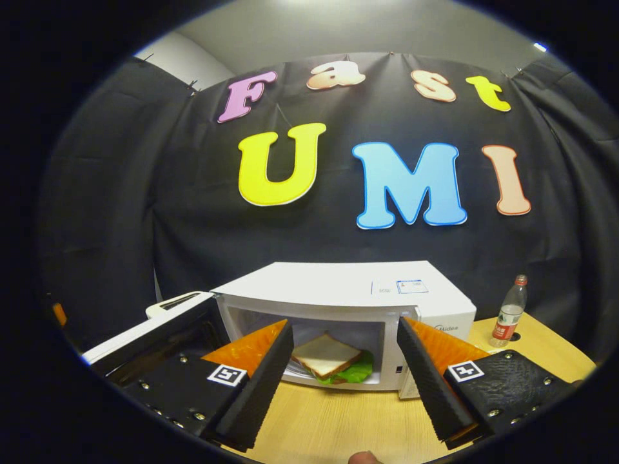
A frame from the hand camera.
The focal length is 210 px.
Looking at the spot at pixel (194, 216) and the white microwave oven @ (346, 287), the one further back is the spot at pixel (194, 216).
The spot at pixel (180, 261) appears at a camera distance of 73.3 cm.
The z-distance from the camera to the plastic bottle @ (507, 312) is 27.0 cm.
